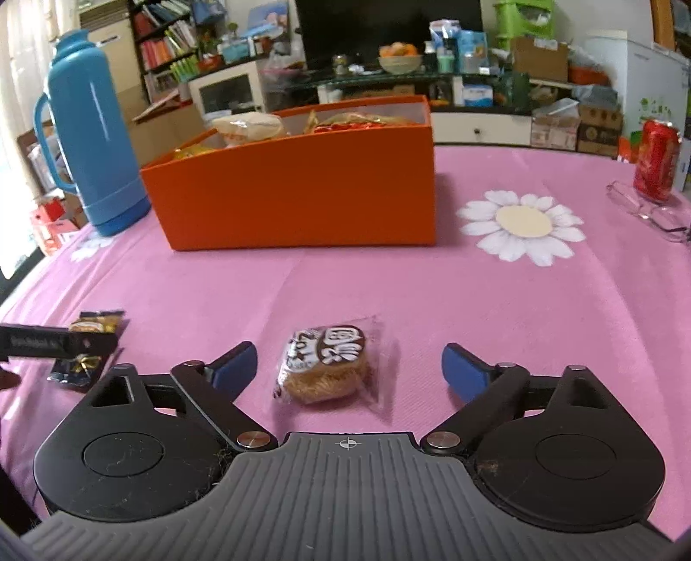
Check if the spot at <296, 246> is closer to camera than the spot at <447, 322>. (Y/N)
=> N
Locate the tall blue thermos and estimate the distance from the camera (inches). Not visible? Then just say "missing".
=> <95, 143>, 14 in
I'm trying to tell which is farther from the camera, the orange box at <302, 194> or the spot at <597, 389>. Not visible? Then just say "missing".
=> the orange box at <302, 194>
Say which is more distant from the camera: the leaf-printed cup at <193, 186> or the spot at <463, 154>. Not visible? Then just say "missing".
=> missing
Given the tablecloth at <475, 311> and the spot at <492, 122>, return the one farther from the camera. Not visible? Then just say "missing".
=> the spot at <492, 122>
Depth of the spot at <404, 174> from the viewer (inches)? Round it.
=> 9 in
